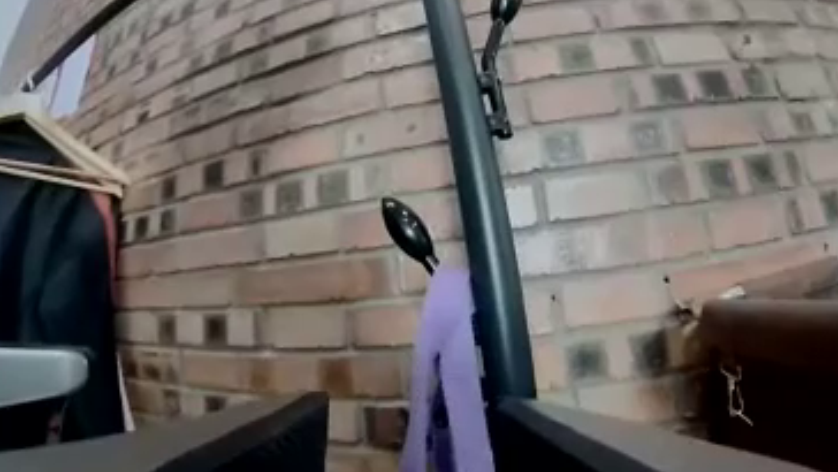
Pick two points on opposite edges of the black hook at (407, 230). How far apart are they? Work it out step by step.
Actual size: about 4.5 cm
Opposite edges: (379, 202), (438, 261)
Size in pixels = sqrt((438 - 379)^2 + (261 - 202)^2) = 83 px
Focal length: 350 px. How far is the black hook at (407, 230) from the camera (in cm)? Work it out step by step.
Distance from the camera = focal length * actual size / size in pixels = 350 * 4.5 / 83 = 19.0 cm
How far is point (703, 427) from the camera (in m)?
0.30
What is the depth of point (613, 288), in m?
0.35
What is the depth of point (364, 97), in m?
0.47
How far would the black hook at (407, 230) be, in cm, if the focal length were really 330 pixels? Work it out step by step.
Distance from the camera = focal length * actual size / size in pixels = 330 * 4.5 / 83 = 17.9 cm
